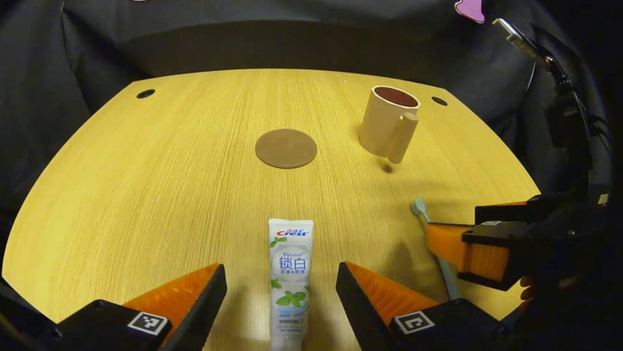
Please give distance of the point at <430, 161> from the point at <387, 160>. Reply in plain English. -> Measured in 3D, the distance from the point at <430, 161> to the point at <387, 160> is 8.1 cm.
Checking: how far is the point at <387, 160> from my camera right now? Reply in plain English. -> The point at <387, 160> sits 30.5 cm from the camera.
Distance, the point at <424, 100> to the point at <239, 141>? Reply in plain English. -> From the point at <424, 100> to the point at <239, 141> it is 48.0 cm.
Has the point at <242, 179> got more than 10 cm of space between it and the camera? Answer yes or no. -> yes
